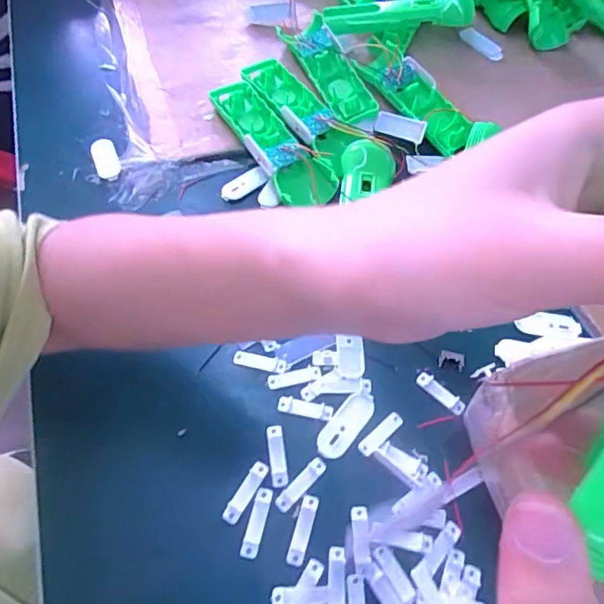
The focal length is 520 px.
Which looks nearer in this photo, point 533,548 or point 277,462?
point 533,548

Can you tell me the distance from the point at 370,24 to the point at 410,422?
43.0 centimetres

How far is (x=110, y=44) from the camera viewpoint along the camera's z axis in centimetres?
57.0

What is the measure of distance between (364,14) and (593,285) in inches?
21.26

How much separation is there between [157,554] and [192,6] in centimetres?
57.4

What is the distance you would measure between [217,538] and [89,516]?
78 millimetres

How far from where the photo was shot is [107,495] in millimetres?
339

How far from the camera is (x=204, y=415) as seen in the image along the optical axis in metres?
0.362

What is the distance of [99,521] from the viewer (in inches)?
13.12

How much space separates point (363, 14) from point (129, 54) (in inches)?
10.26

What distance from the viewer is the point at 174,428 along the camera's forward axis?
0.359 metres

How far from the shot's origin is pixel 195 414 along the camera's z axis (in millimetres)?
362

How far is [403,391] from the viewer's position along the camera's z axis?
37.3 centimetres

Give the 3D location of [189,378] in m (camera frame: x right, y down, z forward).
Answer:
(-0.077, 0.051, 0.374)

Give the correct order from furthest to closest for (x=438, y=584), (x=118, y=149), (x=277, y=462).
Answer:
(x=118, y=149)
(x=277, y=462)
(x=438, y=584)

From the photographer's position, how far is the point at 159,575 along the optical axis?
1.053ft

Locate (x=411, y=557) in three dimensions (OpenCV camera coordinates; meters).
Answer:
(0.066, 0.148, 0.321)

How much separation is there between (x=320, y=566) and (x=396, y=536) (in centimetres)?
4.8

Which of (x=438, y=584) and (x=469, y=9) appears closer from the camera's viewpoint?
(x=438, y=584)

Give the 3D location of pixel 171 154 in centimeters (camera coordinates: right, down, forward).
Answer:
(-11.6, -13.5, 46.5)

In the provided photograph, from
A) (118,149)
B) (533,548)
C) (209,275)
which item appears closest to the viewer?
(533,548)

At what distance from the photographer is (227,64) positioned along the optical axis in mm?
539

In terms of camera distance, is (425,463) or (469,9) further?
(469,9)
